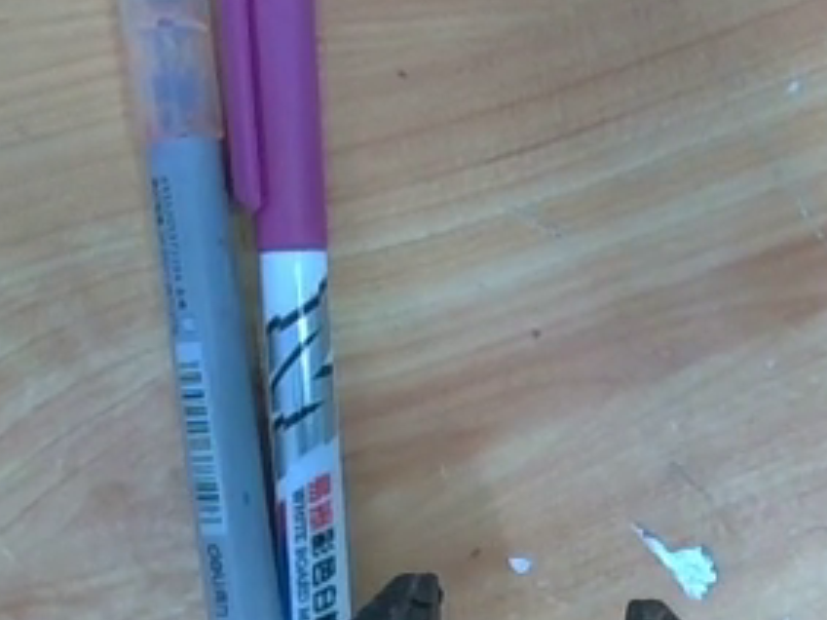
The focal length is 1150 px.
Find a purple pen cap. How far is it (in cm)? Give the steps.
Pixel: (270, 19)
Edges: (226, 111), (320, 105)
Span in pixels = √((320 − 226)² + (111 − 105)²) = 94 px
Physical span ≈ 1.3 cm
Depth = focal length × physical span ÷ span in pixels = 1150 × 1.3 ÷ 94 = 15.9 cm
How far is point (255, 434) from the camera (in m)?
0.174
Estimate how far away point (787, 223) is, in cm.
18.7
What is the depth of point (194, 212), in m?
0.164
